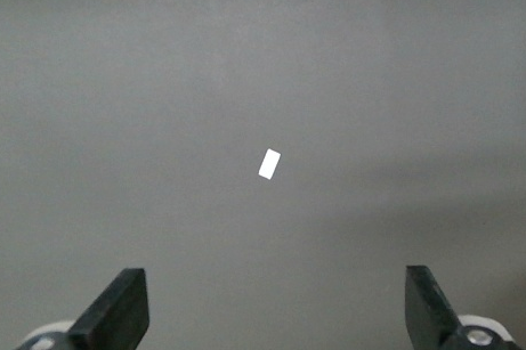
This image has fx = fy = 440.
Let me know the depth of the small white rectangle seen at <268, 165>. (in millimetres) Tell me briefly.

Looks like 576 millimetres.

